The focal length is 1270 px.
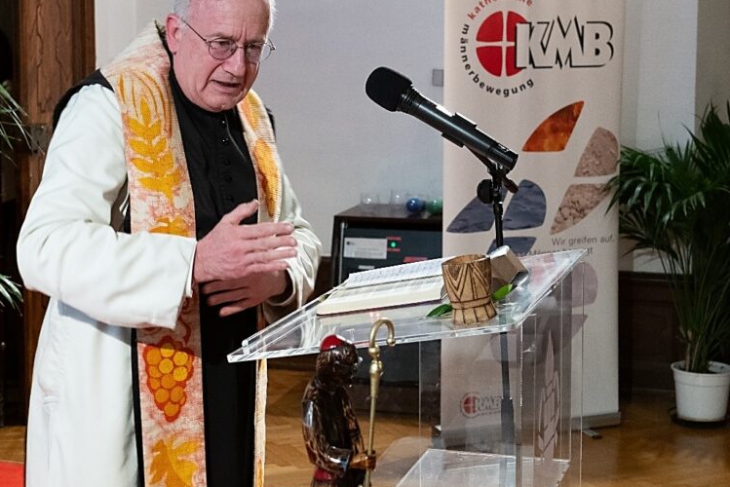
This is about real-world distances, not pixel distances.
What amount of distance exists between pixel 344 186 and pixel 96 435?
4.39m

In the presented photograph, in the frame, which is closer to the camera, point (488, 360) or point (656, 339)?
point (488, 360)

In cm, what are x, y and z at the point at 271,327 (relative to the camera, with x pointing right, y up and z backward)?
(-15, -14, -208)

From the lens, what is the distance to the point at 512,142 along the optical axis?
5.24m

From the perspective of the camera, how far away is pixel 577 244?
5347mm

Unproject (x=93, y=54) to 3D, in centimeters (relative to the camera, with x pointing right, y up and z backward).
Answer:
(-128, 90, -598)

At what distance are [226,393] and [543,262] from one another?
0.71 meters

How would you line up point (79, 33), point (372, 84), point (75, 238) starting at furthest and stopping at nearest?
point (79, 33) > point (372, 84) > point (75, 238)

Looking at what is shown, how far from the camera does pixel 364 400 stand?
2.14 m

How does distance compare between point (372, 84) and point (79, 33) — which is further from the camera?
point (79, 33)

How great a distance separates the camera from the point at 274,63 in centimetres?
662

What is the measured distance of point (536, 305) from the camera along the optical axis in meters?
2.19

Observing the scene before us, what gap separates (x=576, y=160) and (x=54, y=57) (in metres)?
2.37

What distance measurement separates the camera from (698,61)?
5.95 m

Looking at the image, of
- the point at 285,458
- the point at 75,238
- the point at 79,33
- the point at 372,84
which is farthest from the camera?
the point at 79,33

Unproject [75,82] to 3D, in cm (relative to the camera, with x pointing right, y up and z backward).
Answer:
(-135, 75, -589)

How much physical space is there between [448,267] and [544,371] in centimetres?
44

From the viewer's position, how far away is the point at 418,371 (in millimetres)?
2132

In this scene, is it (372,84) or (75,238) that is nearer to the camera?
(75,238)

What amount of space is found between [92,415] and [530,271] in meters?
0.90

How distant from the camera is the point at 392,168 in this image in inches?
256

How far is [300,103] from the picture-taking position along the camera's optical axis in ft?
21.7

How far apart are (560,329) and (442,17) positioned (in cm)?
397
